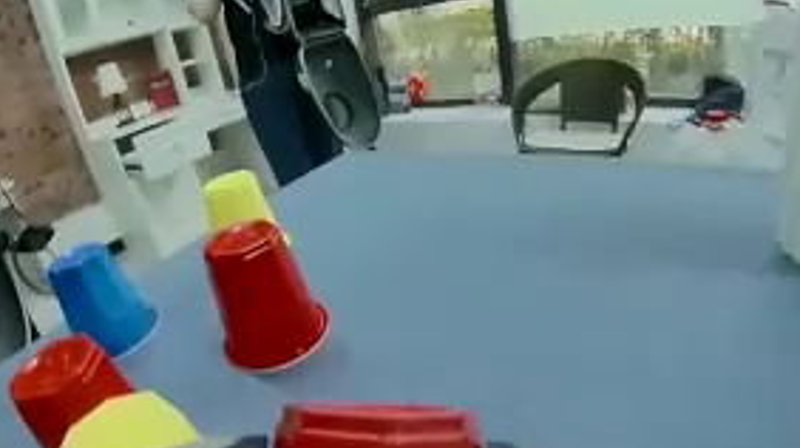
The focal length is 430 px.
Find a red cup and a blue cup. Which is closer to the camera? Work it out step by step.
Red cup: at (270, 313), depth: about 25.3 cm
Blue cup: at (100, 304), depth: about 28.9 cm
Comparison: 25.3 < 28.9
Closer to the camera: red cup
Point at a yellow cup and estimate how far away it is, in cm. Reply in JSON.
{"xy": [137, 423], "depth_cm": 12.9}
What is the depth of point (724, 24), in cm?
152.2
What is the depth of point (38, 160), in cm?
212.0
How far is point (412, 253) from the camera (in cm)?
35.6
